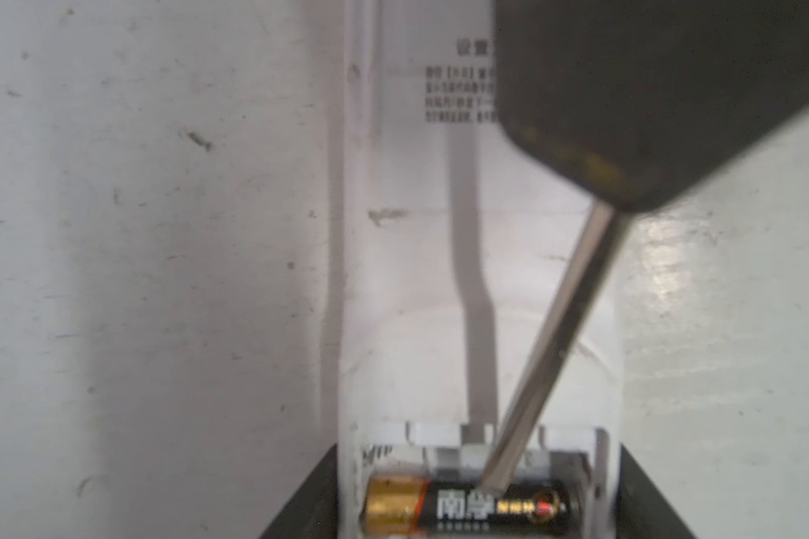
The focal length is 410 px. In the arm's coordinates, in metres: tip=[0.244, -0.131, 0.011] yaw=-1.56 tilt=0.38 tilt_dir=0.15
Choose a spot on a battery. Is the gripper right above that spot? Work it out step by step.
Battery: pixel (411, 504)
Where the gripper would land: (461, 465)
Error right in the image ≈ -0.007 m
Error up in the image ≈ 0.010 m (measured parallel to the ground, though from here the point appears below the landing spot)
Image right, in the arm's axes = (cos(yaw), sin(yaw)) = (cos(-1.56), sin(-1.56)) = (0.011, -1.000)
Image up, in the arm's axes = (-sin(yaw), cos(yaw)) = (1.000, 0.011)
Move = error right * image right + error up * image up = -0.007 * (0.011, -1.000) + 0.010 * (1.000, 0.011) = (0.010, 0.007) m
New position = tip + move = (0.244, -0.131) + (0.010, 0.007) = (0.254, -0.124) m
Length of the move = sqrt(0.010^2 + 0.007^2) = 0.012 m
Lined up (within 0.02 m)? 0.012 < 0.02, so yes
